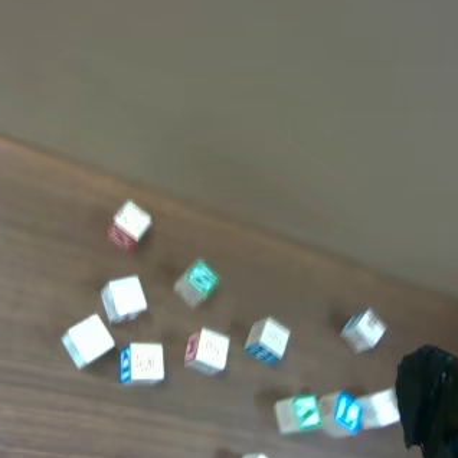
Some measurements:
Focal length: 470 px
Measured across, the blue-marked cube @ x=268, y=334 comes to 4 cm.
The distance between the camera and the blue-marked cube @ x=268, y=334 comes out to 47 cm.
